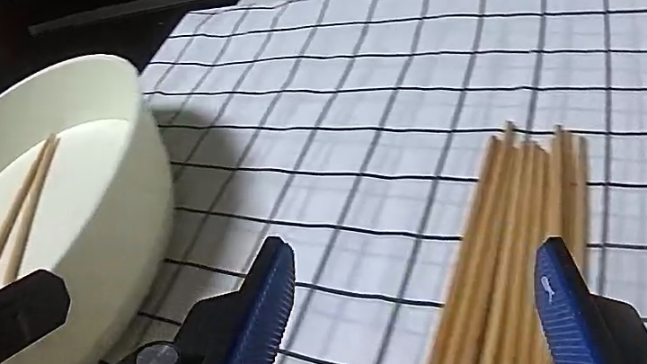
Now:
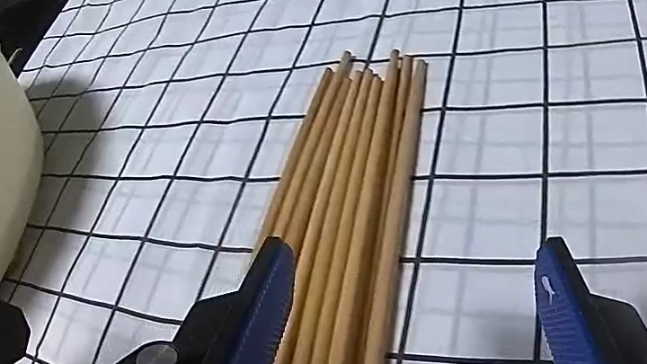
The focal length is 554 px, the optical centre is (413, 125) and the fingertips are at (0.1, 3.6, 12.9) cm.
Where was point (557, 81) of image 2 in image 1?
out of view
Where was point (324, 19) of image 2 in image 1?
[477, 85]
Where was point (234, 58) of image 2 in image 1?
[386, 114]
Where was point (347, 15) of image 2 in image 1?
[499, 84]
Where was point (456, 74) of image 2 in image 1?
[613, 152]
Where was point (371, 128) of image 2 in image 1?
[544, 198]
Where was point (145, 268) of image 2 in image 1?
[317, 315]
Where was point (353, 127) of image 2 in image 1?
[528, 195]
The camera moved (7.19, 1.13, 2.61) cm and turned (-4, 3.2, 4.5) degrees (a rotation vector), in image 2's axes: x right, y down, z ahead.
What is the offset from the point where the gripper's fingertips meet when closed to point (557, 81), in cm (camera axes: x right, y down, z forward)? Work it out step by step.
Same point in image 1: out of view, so can't triangulate
Estimated depth ≈ 24.8 cm
Right of the camera ≈ 6.6 cm
Down from the camera ≈ -2.0 cm
Offset = (right, down, depth) - fingertips = (6.6, -2.0, 24.8) - (0.1, 3.6, 12.9) = (6.5, -5.6, 11.9) cm
Between the fingers? no
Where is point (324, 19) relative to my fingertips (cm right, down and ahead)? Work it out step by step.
Same point in image 1: (477, 85)
Lens distortion: small
Corrected for the turn = (477, 85) rotated by (4, -3.2, -4.5) degrees = (441, 42)
Disparity in x = 441 - 324 = 117 px
Pixels from centre = 441 - 413 = 28 px
Depth = (focal length × move right - pixels from centre × move ahead) / disparity = (554 × 7.19 - 28 × 2.61) / 117 = (3983.26 - 73.08) / 117 = 3910.18 / 117 = 33.4 cm
Right of the camera ≈ -5.5 cm
Down from the camera ≈ -6.6 cm
Offset = (right, down, depth) - fingertips = (-5.5, -6.6, 33.4) - (0.1, 3.6, 12.9) = (-5.6, -10.2, 20.5) cm
Between the fingers? no
